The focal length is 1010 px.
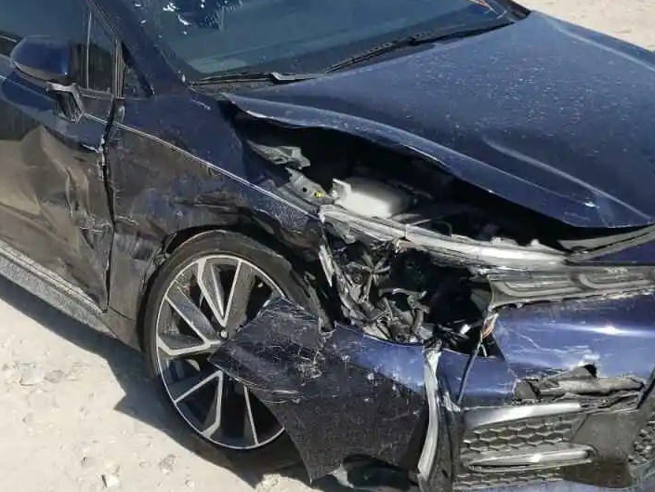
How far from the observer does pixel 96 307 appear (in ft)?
11.8

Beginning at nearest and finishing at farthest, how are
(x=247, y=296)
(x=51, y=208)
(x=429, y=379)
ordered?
(x=429, y=379), (x=247, y=296), (x=51, y=208)

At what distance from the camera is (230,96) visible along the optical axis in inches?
122

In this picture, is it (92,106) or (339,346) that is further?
(92,106)

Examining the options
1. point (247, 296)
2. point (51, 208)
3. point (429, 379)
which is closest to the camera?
point (429, 379)

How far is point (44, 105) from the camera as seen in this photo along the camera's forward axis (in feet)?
11.6

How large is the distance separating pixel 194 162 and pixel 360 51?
2.56 feet

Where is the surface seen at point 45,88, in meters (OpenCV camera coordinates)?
(-1.00, -0.56, 3.51)

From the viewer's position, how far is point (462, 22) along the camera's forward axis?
3.86 m

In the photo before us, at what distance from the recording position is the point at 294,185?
290 cm

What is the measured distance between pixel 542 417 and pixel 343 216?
0.73m

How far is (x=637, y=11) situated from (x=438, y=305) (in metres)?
7.53

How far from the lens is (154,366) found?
339 cm

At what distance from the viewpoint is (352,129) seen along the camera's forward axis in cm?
286

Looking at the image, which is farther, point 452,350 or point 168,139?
point 168,139

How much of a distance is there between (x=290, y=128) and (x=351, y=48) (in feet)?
2.15

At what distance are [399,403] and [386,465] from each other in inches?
10.0

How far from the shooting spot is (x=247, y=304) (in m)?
3.07

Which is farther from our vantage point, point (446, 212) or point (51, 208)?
point (51, 208)

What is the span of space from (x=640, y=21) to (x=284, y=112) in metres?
6.88

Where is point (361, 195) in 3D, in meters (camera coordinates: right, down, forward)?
(0.10, -0.15, 2.97)

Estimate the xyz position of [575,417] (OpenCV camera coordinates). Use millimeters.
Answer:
(622, 430, 2606)

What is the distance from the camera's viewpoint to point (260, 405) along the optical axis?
3.10 meters
